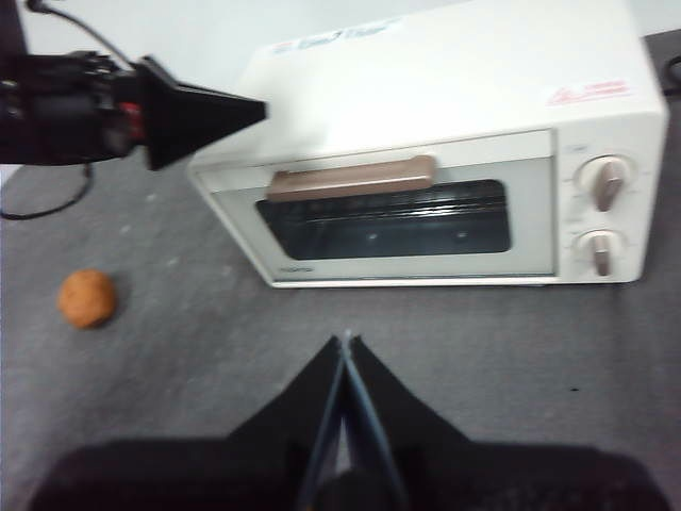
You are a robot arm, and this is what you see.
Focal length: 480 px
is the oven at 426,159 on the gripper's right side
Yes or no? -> yes
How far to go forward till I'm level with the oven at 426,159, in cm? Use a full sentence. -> Depth-wise, along the approach, the oven at 426,159 lies in front of the fingers by 23.8 centimetres.
